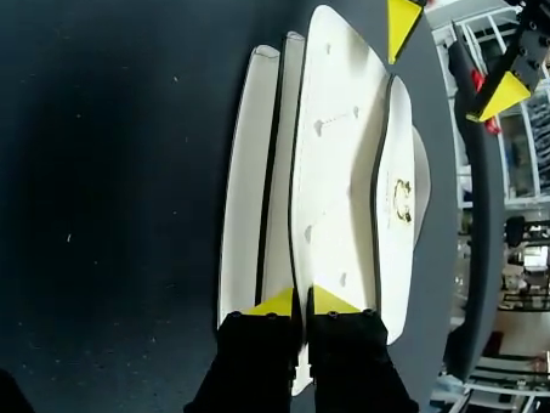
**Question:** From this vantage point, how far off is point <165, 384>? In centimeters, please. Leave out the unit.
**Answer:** 11.4

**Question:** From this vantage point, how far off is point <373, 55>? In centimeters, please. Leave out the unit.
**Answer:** 14.4

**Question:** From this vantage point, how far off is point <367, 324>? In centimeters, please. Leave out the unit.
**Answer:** 7.5

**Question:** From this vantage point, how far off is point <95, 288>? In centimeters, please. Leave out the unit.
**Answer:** 10.0

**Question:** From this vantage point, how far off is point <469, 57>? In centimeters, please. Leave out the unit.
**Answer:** 79.0

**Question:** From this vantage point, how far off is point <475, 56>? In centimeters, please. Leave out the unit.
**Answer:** 201.1

